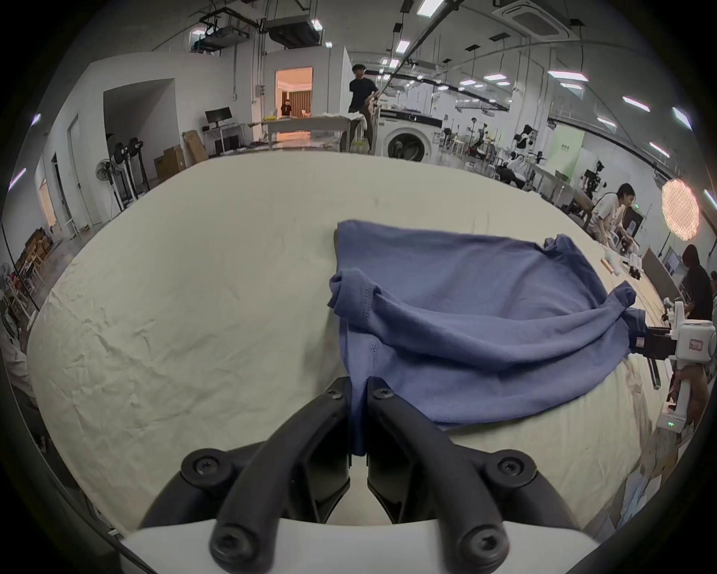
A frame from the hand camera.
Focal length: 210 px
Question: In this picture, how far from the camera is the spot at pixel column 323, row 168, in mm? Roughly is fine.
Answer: approximately 582 millimetres

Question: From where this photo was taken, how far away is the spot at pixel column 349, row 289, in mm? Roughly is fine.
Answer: approximately 141 millimetres

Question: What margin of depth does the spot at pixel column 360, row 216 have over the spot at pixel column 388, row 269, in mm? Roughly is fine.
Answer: approximately 141 millimetres

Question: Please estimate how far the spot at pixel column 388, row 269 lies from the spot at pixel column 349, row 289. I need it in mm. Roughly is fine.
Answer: approximately 86 millimetres

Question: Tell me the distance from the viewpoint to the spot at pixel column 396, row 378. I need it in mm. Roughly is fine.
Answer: approximately 130 millimetres

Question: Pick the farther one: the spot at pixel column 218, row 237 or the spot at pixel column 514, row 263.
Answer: the spot at pixel column 218, row 237

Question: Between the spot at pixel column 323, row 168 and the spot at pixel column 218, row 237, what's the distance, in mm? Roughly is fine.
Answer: approximately 425 millimetres

